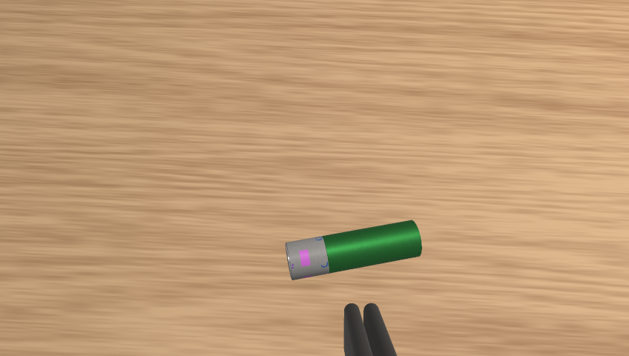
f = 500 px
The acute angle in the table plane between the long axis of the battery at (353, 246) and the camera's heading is 76 deg.
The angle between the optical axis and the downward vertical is 27 deg.
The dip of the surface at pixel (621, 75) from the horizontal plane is 0 deg.
